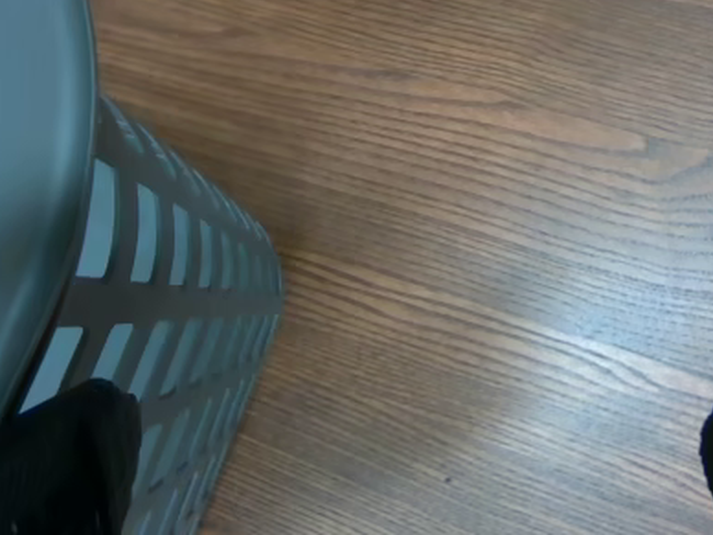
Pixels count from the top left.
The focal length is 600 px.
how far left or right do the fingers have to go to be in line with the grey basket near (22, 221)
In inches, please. 2 left
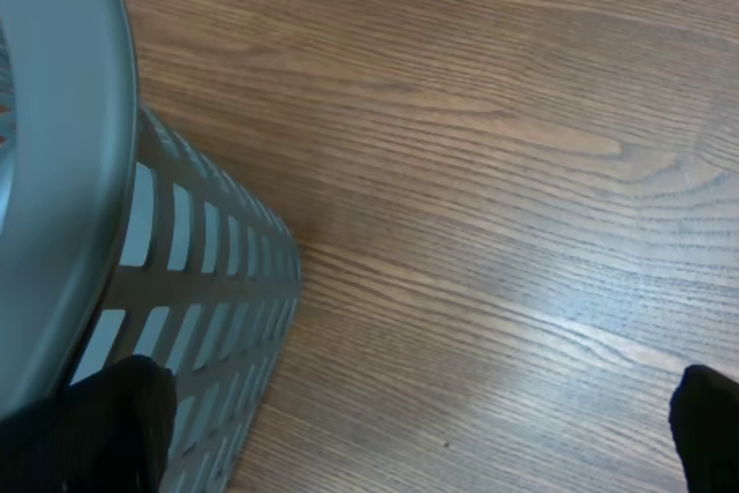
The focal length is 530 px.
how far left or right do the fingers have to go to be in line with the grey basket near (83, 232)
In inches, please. 2 left
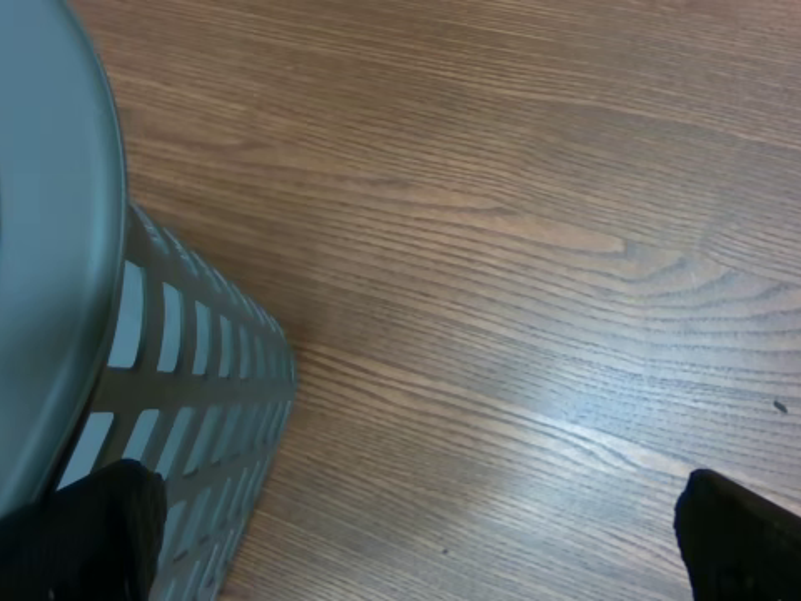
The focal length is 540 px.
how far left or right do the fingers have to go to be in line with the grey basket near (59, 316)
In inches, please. 2 left
